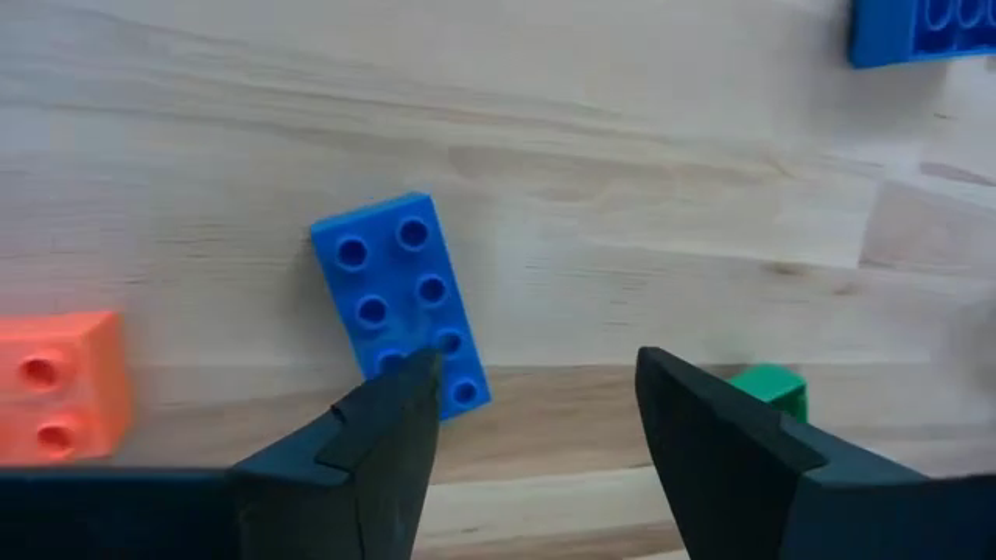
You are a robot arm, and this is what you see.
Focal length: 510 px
**Looking from the gripper camera, is the blue block seen at x=378, y=243 or the green block seen at x=769, y=381 the one farther from the fingertips?**
green block

**which side of the image does the orange block seen at x=67, y=411 need to move toward to line up with the gripper?**
right

**In this photo, would you say the blue block seen at x=378, y=243 is down or up from the orange block seen at x=67, y=411?**
up

**Depth relative to the camera, the green block seen at x=769, y=381 vs the orange block seen at x=67, y=411: closer or farther?**
farther

